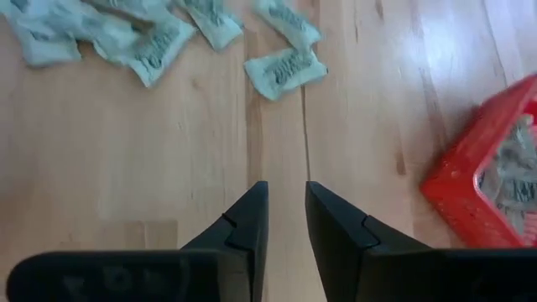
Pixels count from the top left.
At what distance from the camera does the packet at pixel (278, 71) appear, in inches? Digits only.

7.8

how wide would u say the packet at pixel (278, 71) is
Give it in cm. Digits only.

3.0

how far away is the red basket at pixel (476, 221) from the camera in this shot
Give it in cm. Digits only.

18.3

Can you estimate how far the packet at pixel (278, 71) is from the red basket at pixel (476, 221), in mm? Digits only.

170

